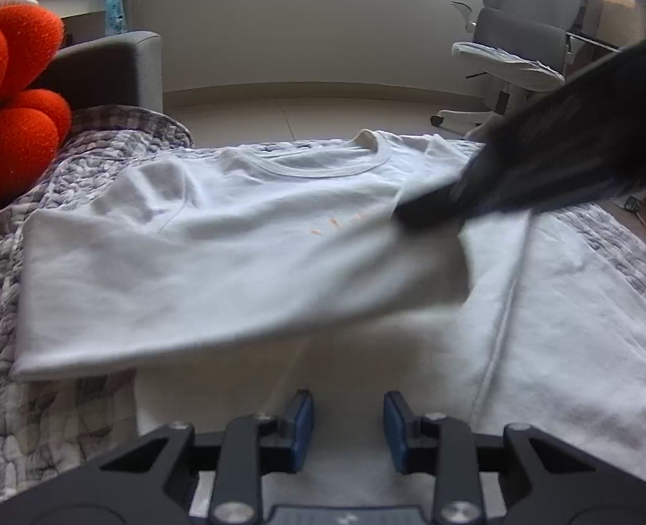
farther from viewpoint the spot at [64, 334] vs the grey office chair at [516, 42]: The grey office chair at [516, 42].
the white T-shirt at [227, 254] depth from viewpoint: 24 cm.
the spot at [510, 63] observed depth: 127 cm.
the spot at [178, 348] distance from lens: 17 cm.
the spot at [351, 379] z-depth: 17 cm.
